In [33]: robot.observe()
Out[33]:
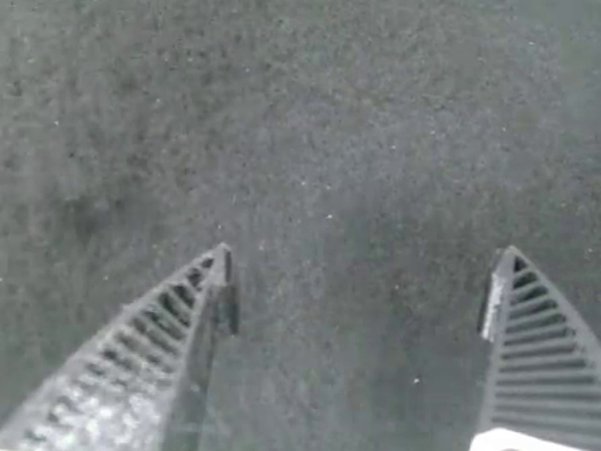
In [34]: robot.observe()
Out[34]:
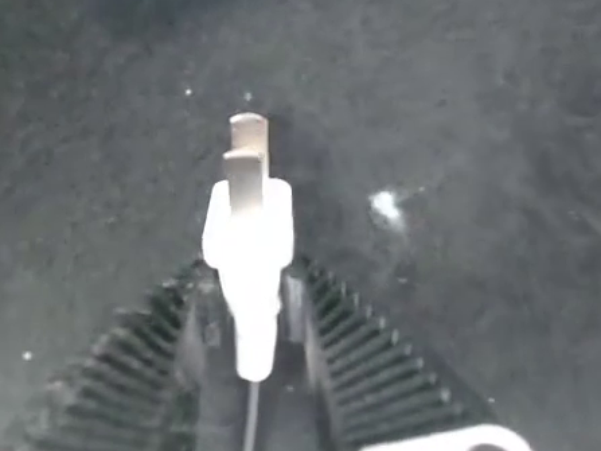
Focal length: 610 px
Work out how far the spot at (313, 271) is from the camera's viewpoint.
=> 0.118 m
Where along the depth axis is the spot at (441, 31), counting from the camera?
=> 0.109 m
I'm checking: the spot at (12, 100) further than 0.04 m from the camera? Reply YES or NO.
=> YES
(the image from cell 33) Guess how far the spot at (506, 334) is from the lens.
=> 0.108 m
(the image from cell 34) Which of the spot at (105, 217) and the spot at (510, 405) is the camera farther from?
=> the spot at (510, 405)
